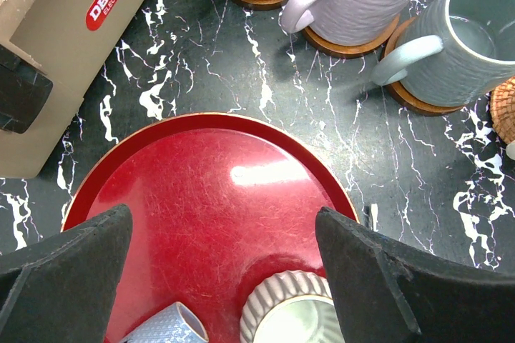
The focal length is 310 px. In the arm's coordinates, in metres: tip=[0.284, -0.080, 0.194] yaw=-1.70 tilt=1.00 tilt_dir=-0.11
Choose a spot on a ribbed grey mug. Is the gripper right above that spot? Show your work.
Ribbed grey mug: at (434, 68)
Where the gripper would land: (230, 212)
Gap right in the image ≈ 0.181 m
Gap up in the image ≈ 0.126 m
Image right, in the arm's axes = (cos(yaw), sin(yaw)) = (cos(-1.70), sin(-1.70)) = (-0.129, -0.992)
Image up, in the arm's axes = (-sin(yaw), cos(yaw)) = (0.992, -0.129)
Move = gap right × image right + gap up × image up = 0.181 × (-0.129, -0.992) + 0.126 × (0.992, -0.129) = (0.102, -0.196) m
Goal = tip + move = (0.284, -0.080) + (0.102, -0.196) = (0.386, -0.276) m
Distance to move = √(0.102² + (-0.196)²) = 0.221 m
Lined up (within 0.02 m)? 0.221 ≥ 0.02, so no
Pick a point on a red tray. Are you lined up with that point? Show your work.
Red tray: at (223, 186)
Where the gripper would land: (230, 212)
Gap right in the image ≈ -0.008 m
Gap up in the image ≈ 0.027 m
Image right, in the arm's axes = (cos(yaw), sin(yaw)) = (cos(-1.70), sin(-1.70)) = (-0.129, -0.992)
Image up, in the arm's axes = (-sin(yaw), cos(yaw)) = (0.992, -0.129)
Move = gap right × image right + gap up × image up = -0.008 × (-0.129, -0.992) + 0.027 × (0.992, -0.129) = (0.028, 0.004) m
Goal = tip + move = (0.284, -0.080) + (0.028, 0.004) = (0.312, -0.076) m
Distance to move = √(0.028² + 0.004²) = 0.028 m
Lined up (within 0.02 m)? 0.028 ≥ 0.02, so no
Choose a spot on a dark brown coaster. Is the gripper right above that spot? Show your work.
Dark brown coaster: at (404, 98)
Where the gripper would land: (230, 212)
Gap right in the image ≈ 0.181 m
Gap up in the image ≈ 0.118 m
Image right, in the arm's axes = (cos(yaw), sin(yaw)) = (cos(-1.70), sin(-1.70)) = (-0.129, -0.992)
Image up, in the arm's axes = (-sin(yaw), cos(yaw)) = (0.992, -0.129)
Move = gap right × image right + gap up × image up = 0.181 × (-0.129, -0.992) + 0.118 × (0.992, -0.129) = (0.094, -0.195) m
Goal = tip + move = (0.284, -0.080) + (0.094, -0.195) = (0.378, -0.275) m
Distance to move = √(0.094² + (-0.195)²) = 0.216 m
Lined up (within 0.02 m)? 0.216 ≥ 0.02, so no
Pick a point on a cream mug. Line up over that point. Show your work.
Cream mug: at (347, 21)
Where the gripper would land: (230, 212)
Gap right in the image ≈ 0.111 m
Gap up in the image ≈ 0.177 m
Image right, in the arm's axes = (cos(yaw), sin(yaw)) = (cos(-1.70), sin(-1.70)) = (-0.129, -0.992)
Image up, in the arm's axes = (-sin(yaw), cos(yaw)) = (0.992, -0.129)
Move = gap right × image right + gap up × image up = 0.111 × (-0.129, -0.992) + 0.177 × (0.992, -0.129) = (0.161, -0.133) m
Goal = tip + move = (0.284, -0.080) + (0.161, -0.133) = (0.445, -0.213) m
Distance to move = √(0.161² + (-0.133)²) = 0.209 m
Lined up already (within 0.02 m)? 0.209 ≥ 0.02, so no
